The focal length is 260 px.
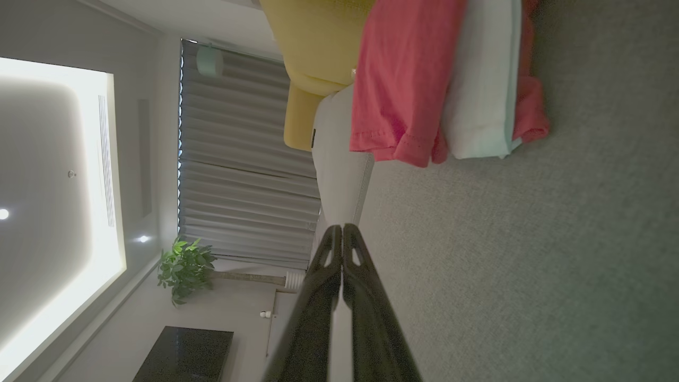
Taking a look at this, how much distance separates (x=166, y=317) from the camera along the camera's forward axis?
292.6 cm

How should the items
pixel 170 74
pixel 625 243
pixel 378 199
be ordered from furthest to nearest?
pixel 170 74 > pixel 378 199 > pixel 625 243

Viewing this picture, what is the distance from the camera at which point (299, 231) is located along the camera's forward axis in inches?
164.41

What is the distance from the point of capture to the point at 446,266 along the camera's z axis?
0.191 meters

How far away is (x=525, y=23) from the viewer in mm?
130

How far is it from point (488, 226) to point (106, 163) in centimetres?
362.8

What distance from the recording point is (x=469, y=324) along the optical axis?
0.164 metres

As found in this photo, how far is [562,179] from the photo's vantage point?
0.122m

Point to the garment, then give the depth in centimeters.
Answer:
(414, 75), 15.3 centimeters

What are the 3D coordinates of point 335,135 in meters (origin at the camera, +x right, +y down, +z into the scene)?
(-0.016, -0.289, 0.979)

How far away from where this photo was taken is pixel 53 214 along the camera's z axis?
2.223 metres

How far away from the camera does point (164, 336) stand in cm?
259.8

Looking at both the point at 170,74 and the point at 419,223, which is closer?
the point at 419,223

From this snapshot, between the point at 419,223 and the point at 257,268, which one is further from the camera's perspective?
the point at 257,268

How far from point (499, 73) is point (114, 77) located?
359.4 cm

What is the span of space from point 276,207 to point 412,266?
3.899 meters

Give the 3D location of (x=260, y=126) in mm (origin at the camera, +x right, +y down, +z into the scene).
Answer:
(-1080, -1179, 3564)

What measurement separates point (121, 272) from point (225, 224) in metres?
1.392
